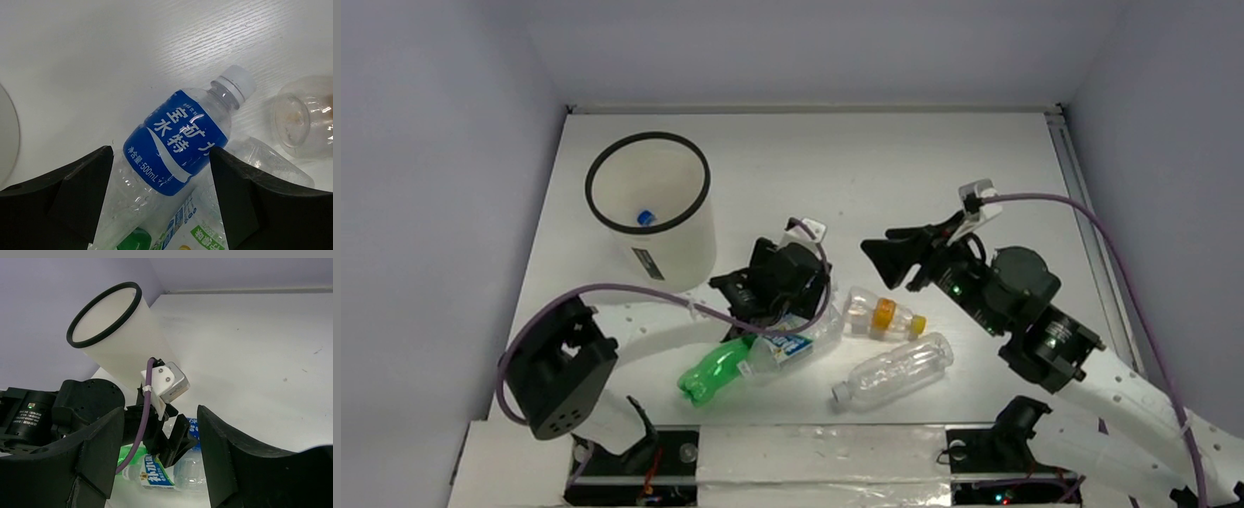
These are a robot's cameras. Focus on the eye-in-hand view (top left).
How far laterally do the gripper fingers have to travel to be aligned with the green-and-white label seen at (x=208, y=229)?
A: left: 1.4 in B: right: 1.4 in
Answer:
B
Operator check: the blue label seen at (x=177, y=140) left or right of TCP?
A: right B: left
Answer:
A
